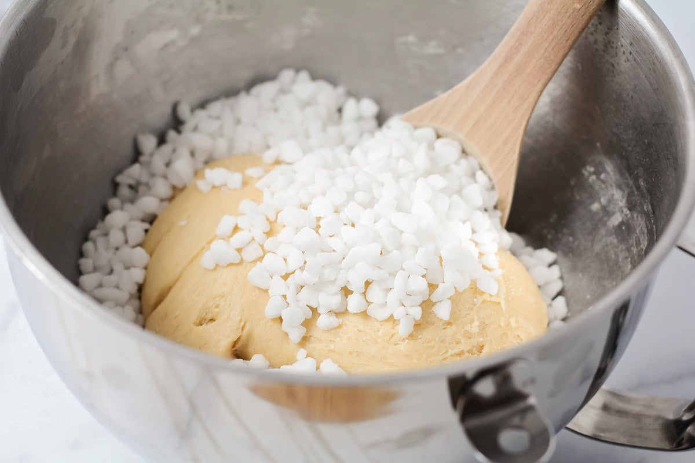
In this picture, how far from the camera is the wooden spoon head @ (479, 148)? In inches, please. A rough figure will do. Tell me briefly.
=> Roughly 15 inches.
The wooden spoon head @ (479, 148) to the pale yellow dough @ (353, 341), how far? In inches, please. A rough figure will do. Tell me briefly.
=> 4 inches or so.
